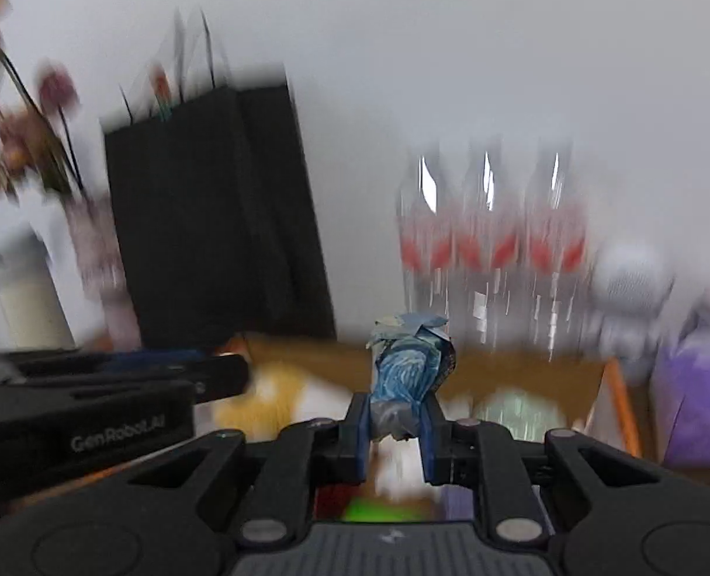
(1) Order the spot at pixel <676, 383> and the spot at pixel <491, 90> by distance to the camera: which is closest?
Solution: In the comparison between the spot at pixel <676, 383> and the spot at pixel <491, 90>, the closer to the camera is the spot at pixel <676, 383>.
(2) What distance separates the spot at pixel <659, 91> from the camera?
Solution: Looking through the camera, the spot at pixel <659, 91> is about 0.305 metres away.
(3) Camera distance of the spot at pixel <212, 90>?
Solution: The spot at pixel <212, 90> lies at roughly 0.372 metres from the camera.
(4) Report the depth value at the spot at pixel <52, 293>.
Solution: The spot at pixel <52, 293> lies at roughly 0.352 metres from the camera.
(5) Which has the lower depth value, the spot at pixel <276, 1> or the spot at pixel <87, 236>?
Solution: Comparing the spot at pixel <276, 1> and the spot at pixel <87, 236>, the smaller distance from the camera belongs to the spot at pixel <276, 1>.
